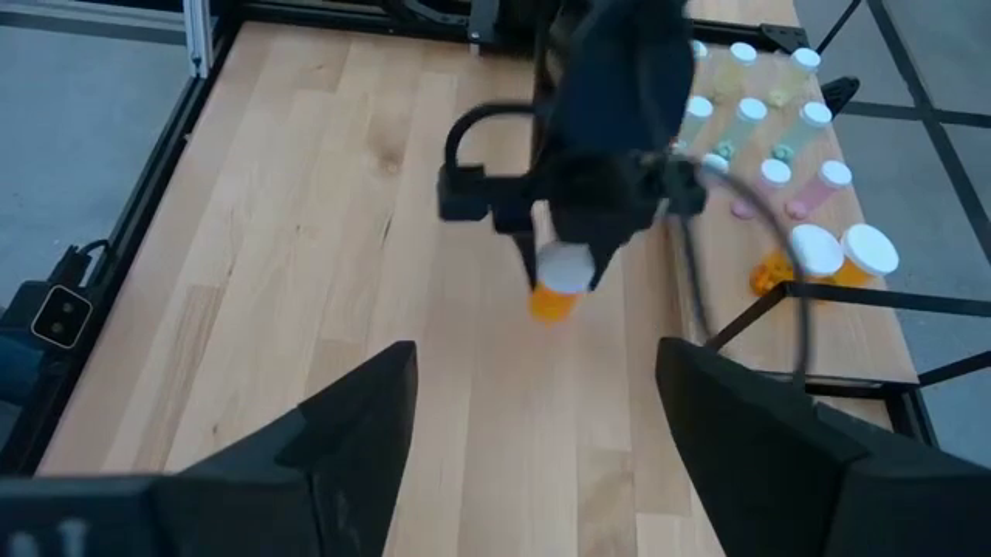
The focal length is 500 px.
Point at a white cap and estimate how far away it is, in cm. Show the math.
Position in the image: (869, 248)
Edge pixels: (850, 229), (891, 271)
Apparent size = sqrt((891 - 850)^2 + (271 - 229)^2) = 59 px
Real size: about 4.4 cm
Depth = focal length * real size / apparent size = 500 * 4.4 / 59 = 37.3 cm
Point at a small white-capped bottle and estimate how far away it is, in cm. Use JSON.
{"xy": [751, 110], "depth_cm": 47.5}
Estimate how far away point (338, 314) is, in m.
0.465
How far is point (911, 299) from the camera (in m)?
0.298
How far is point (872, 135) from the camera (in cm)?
182.4
